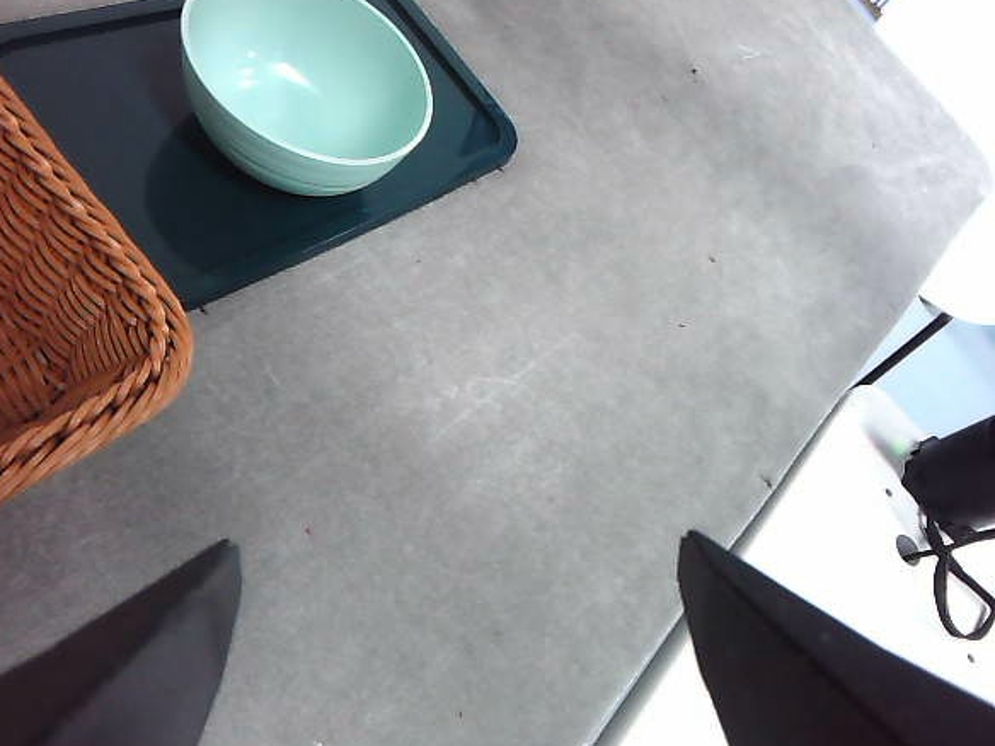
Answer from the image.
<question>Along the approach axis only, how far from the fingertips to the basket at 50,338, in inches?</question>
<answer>7.0 inches</answer>
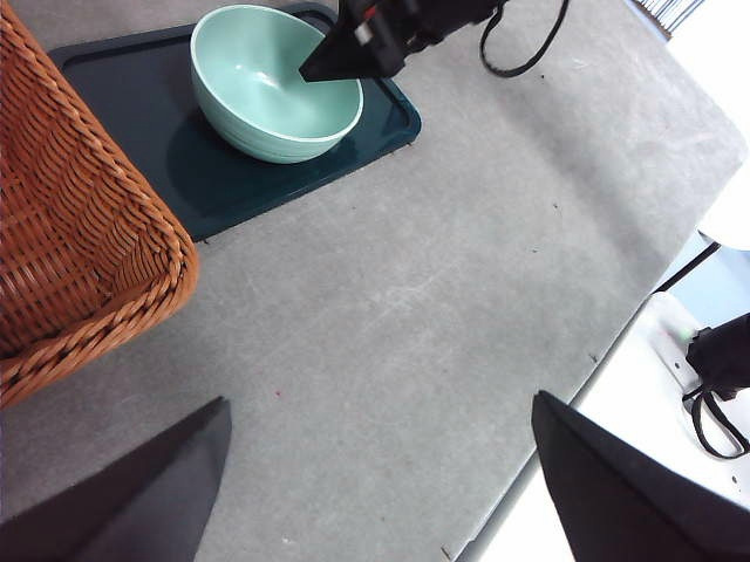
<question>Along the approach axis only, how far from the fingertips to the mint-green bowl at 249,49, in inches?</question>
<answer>13.3 inches</answer>
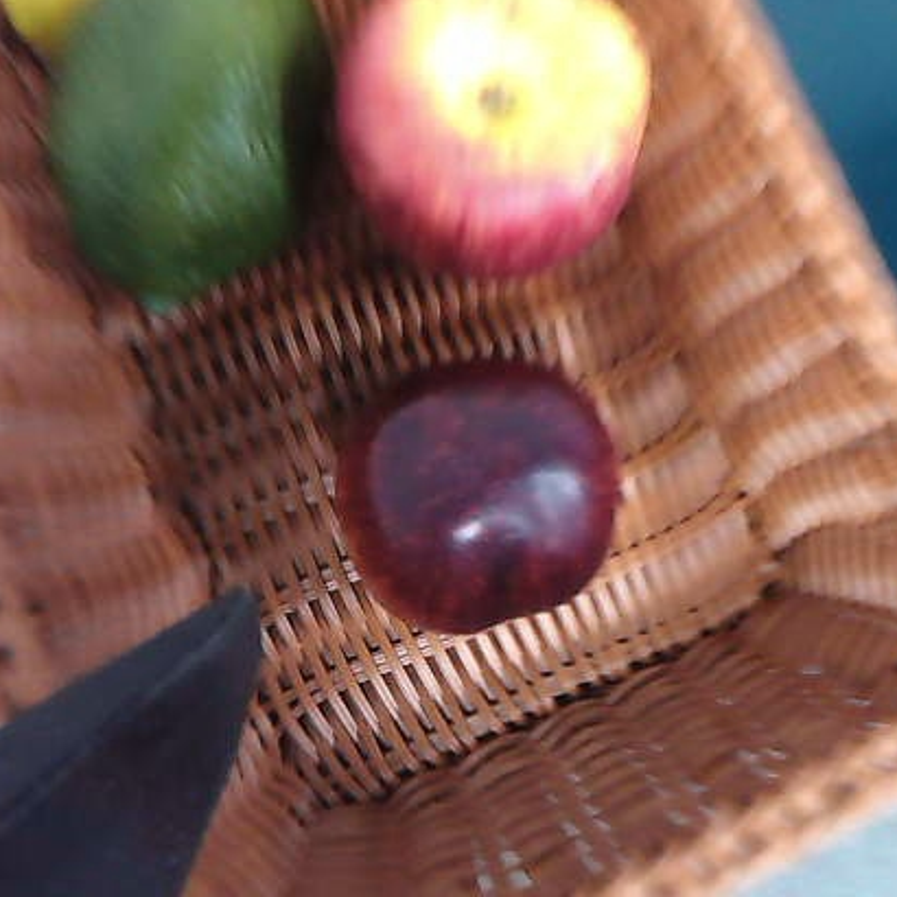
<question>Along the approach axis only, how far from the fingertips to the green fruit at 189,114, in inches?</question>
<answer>4.3 inches</answer>
